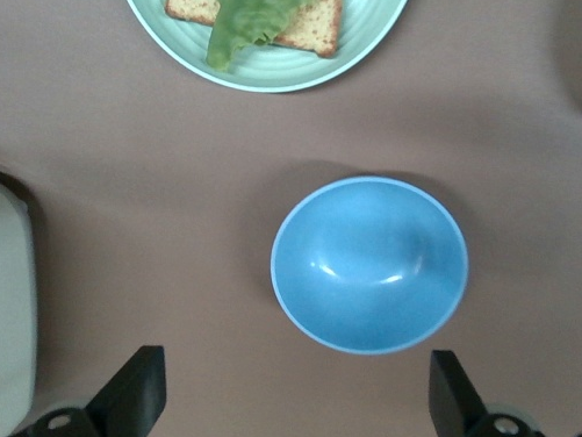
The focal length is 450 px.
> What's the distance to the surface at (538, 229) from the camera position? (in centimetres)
33.9
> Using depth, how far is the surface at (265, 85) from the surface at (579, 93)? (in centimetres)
22.3
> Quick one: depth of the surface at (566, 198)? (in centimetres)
32.8
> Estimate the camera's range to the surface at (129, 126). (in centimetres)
35.3
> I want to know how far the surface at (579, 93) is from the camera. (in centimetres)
30.2
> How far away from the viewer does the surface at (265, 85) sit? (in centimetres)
30.7
